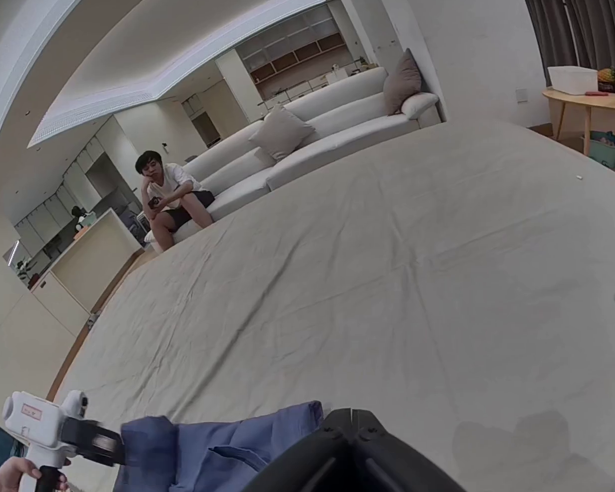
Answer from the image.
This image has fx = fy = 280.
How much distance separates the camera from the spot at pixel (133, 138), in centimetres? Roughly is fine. Its depth is about 453 centimetres.
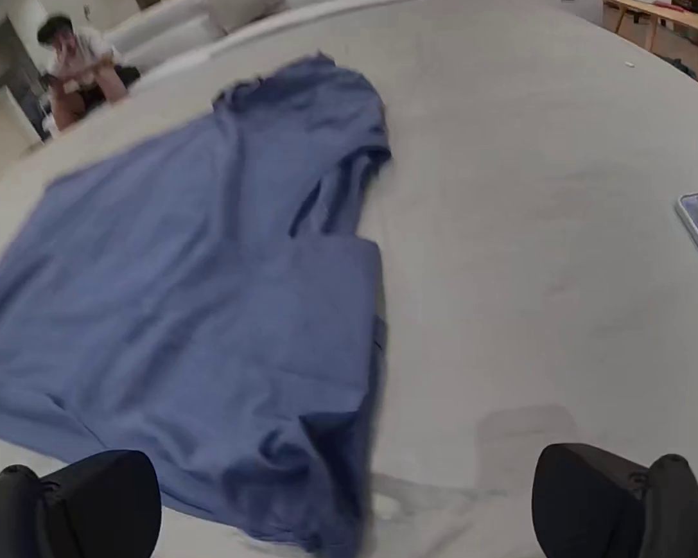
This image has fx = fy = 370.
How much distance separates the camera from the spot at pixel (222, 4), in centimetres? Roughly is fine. Its depth is about 175 centimetres.
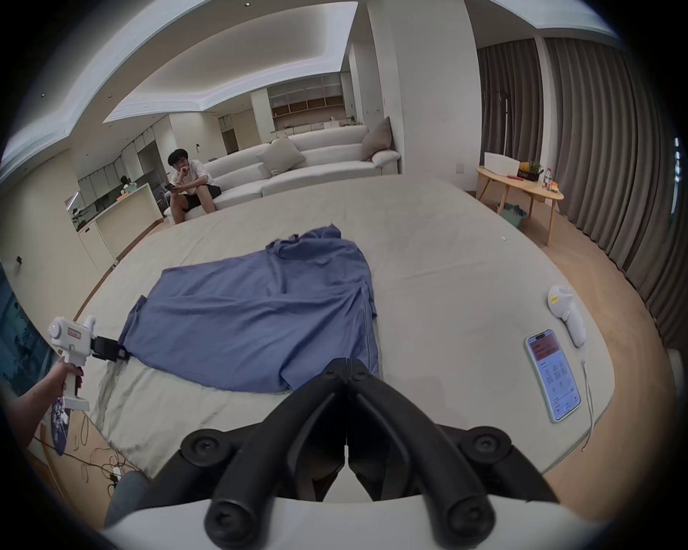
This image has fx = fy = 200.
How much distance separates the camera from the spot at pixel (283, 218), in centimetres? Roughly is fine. Its depth is about 67 centimetres.
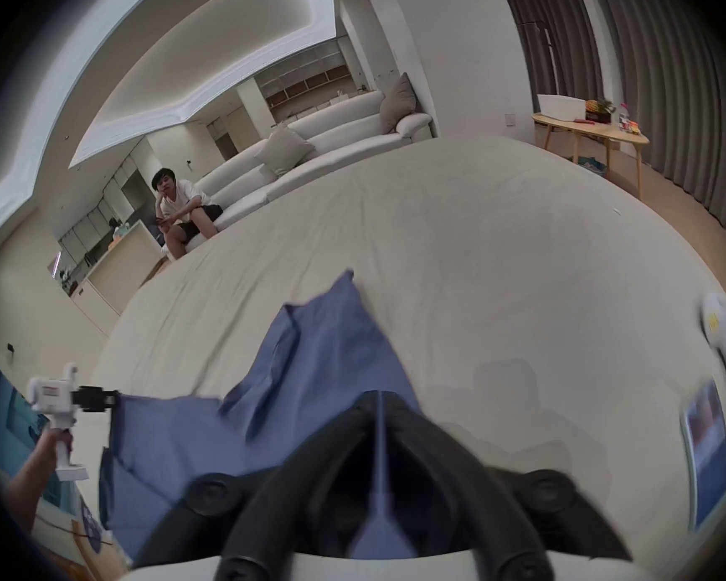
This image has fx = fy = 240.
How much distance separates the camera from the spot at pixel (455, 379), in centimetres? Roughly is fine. Its depth is about 19 centimetres.
